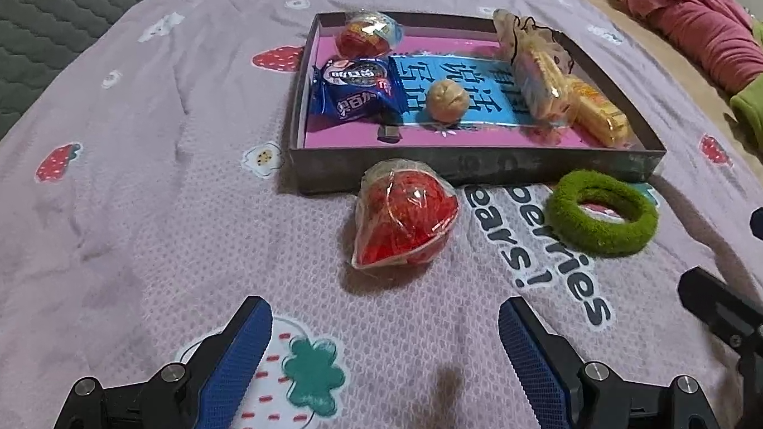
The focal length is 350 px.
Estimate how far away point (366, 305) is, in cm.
16.3
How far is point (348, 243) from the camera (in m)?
0.19
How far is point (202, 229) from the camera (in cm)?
18.2
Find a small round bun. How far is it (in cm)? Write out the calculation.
Position in the image: (448, 99)
Edges: (427, 91), (464, 114)
Size in the image = √((464 − 427)² + (114 − 91)²) = 44 px
True size ≈ 3.3 cm
Distance from the camera = focal length × true size ÷ size in the image = 350 × 3.3 ÷ 44 = 26.2 cm
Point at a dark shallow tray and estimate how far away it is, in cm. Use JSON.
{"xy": [472, 164], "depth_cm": 21.6}
